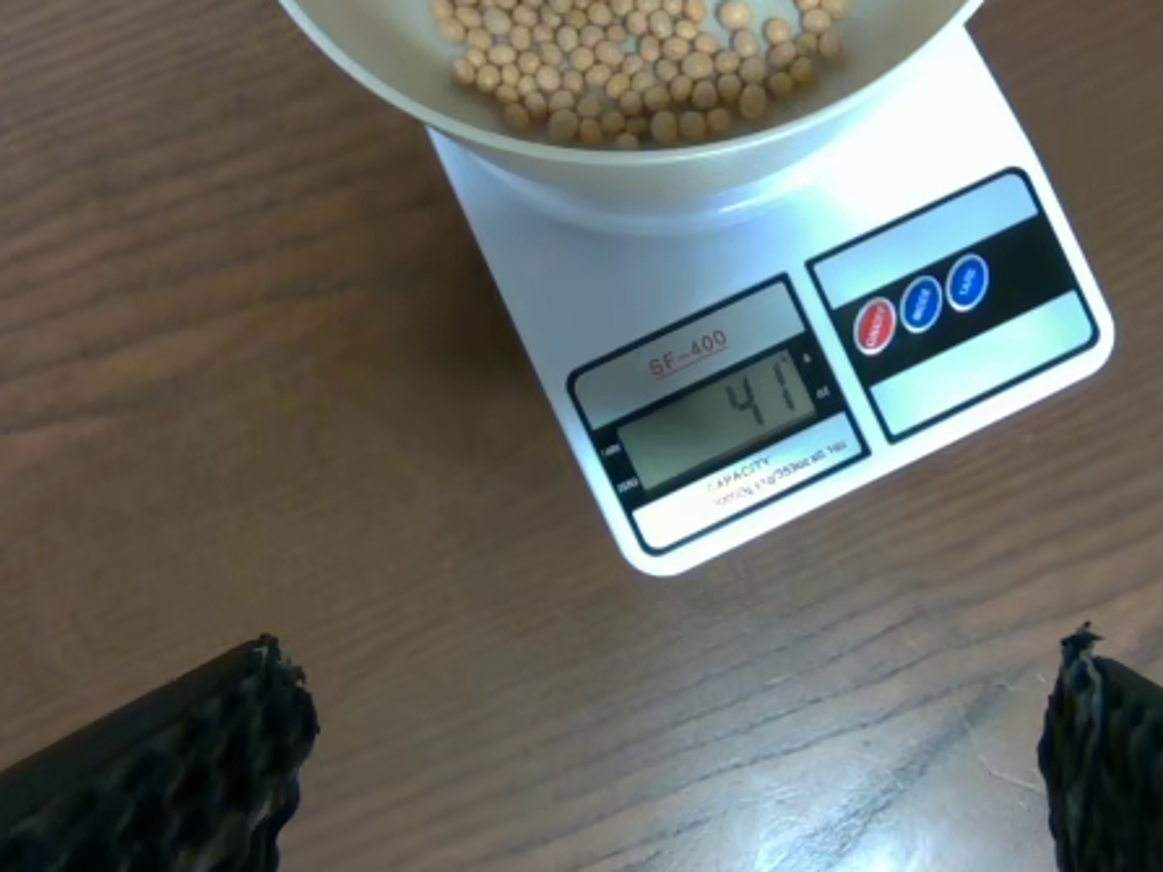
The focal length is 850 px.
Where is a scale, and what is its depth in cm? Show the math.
Location: (784, 334)
Edges: (534, 364), (1024, 135)
Size in the image = √((1024 − 534)² + (364 − 135)²) = 541 px
Physical size ≈ 15.1 cm
Distance = focal length × physical size ÷ size in the image = 850 × 15.1 ÷ 541 = 23.7 cm
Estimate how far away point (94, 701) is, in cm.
24.3
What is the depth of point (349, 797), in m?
0.24
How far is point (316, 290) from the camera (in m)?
0.26
